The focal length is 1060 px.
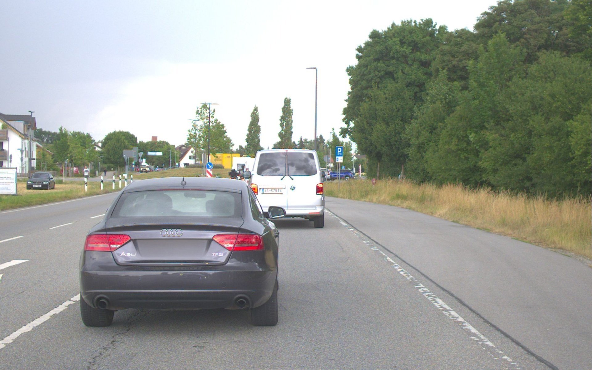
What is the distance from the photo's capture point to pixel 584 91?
1495 inches

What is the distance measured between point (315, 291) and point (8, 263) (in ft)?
20.5

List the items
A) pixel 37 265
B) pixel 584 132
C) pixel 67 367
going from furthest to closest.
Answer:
pixel 584 132 → pixel 37 265 → pixel 67 367

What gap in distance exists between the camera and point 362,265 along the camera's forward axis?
1627cm

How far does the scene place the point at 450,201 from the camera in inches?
1543

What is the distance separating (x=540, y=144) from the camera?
142 ft

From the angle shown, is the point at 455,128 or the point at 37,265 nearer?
the point at 37,265

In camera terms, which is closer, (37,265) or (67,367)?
(67,367)

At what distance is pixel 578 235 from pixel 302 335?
14.8 metres

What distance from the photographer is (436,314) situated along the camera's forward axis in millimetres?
10967

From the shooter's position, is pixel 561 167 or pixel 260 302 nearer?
pixel 260 302

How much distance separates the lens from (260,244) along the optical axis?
907 cm

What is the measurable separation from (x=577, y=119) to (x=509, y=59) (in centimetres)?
961

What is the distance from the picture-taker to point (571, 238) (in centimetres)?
2296

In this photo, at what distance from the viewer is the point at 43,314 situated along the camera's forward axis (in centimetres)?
1089

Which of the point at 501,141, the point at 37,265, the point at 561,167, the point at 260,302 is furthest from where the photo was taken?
the point at 501,141

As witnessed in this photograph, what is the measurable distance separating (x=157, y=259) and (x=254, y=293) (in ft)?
2.88

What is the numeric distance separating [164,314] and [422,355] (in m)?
2.16

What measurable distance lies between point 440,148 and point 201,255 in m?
49.4

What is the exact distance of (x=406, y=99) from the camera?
2715 inches

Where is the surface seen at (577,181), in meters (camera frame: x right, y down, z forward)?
(10.00, 0.02, 37.30)

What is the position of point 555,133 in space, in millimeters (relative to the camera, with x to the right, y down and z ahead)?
(9596, -1740, 38777)

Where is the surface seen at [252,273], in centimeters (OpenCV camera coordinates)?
(-35, 77, 895)
